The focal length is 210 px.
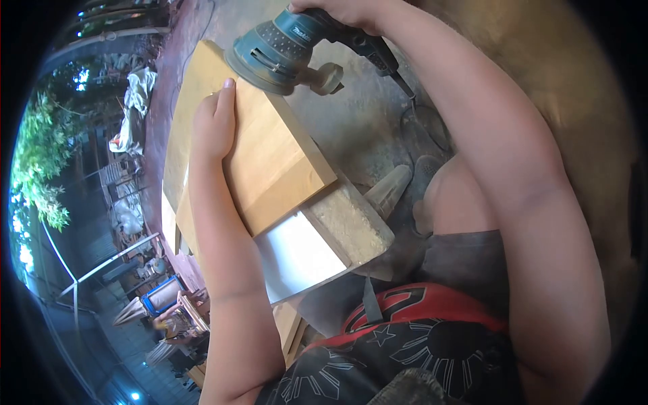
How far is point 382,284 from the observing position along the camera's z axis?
0.547 m

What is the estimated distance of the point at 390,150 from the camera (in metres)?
0.692

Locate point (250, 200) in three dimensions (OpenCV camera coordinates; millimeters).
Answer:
(-114, -15, 295)

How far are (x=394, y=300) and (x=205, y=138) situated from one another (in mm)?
371

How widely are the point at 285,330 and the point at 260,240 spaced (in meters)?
0.615

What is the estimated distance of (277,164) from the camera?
24.5 cm

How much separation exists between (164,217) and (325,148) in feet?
3.071

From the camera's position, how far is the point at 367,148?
2.396 feet

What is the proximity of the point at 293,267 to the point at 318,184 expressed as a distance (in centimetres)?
18.8

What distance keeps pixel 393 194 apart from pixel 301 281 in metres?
0.256

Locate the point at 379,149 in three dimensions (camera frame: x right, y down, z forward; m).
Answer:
(0.190, -0.222, 0.713)

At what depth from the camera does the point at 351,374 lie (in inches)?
6.75

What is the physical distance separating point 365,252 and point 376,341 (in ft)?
0.417

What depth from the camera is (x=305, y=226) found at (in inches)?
11.96

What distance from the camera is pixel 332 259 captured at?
11.81 inches

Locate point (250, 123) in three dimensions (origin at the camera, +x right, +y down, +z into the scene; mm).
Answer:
(-101, -114, 243)

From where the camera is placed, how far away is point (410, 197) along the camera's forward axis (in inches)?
28.29

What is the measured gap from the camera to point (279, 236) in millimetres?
342
